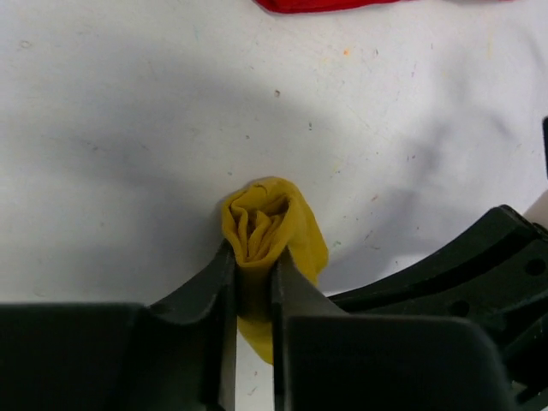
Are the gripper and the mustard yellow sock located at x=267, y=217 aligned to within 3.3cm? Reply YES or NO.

YES

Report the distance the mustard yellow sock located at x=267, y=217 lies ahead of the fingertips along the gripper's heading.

roughly 6mm

